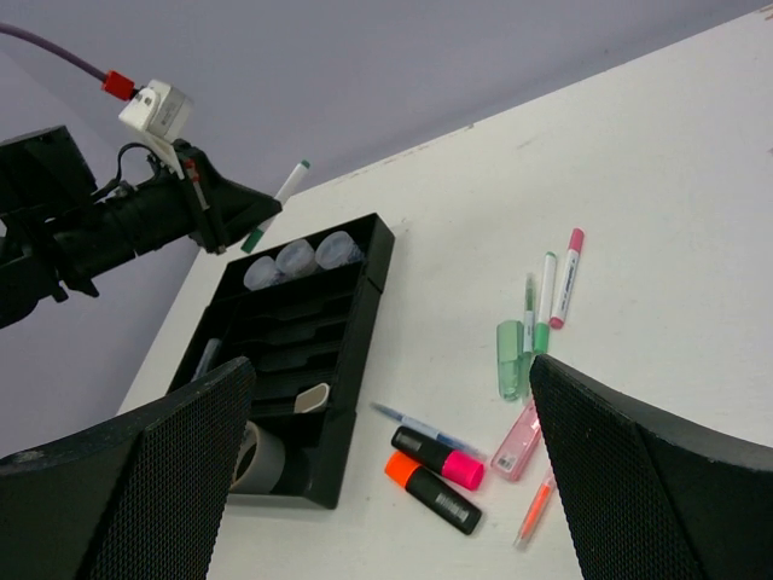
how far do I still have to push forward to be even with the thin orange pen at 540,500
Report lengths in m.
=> 0.037 m.
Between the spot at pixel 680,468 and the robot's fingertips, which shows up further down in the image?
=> The spot at pixel 680,468.
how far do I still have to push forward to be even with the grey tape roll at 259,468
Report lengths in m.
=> 0.108 m.
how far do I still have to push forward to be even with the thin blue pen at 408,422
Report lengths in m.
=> 0.134 m.
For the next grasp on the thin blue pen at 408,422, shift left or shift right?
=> Right.
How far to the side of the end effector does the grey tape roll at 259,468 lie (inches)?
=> Left: 5.9 in.
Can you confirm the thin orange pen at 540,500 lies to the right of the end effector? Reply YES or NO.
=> YES.
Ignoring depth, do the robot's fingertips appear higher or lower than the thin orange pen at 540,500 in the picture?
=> Higher.
